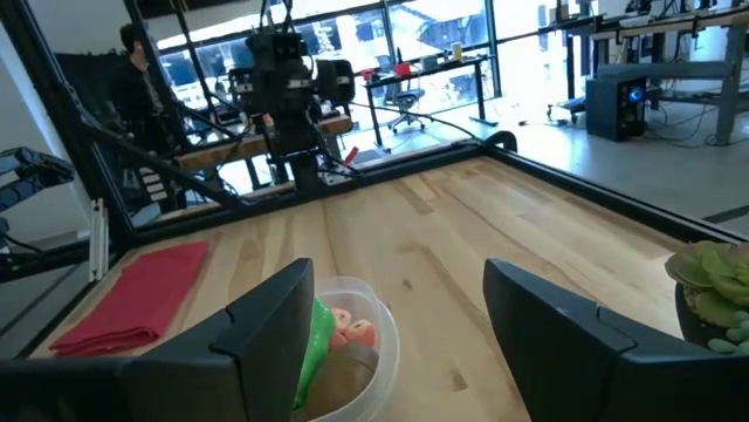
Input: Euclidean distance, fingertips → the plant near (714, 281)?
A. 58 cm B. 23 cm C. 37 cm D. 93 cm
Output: B
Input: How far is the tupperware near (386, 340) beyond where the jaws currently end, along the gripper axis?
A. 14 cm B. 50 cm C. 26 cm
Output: A
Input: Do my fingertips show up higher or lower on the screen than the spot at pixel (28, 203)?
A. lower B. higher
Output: A
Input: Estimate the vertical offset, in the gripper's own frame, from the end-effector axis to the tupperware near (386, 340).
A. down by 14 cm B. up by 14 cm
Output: A
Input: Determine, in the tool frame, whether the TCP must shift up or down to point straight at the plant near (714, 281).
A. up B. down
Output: B
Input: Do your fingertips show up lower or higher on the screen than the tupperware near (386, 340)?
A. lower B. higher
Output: B
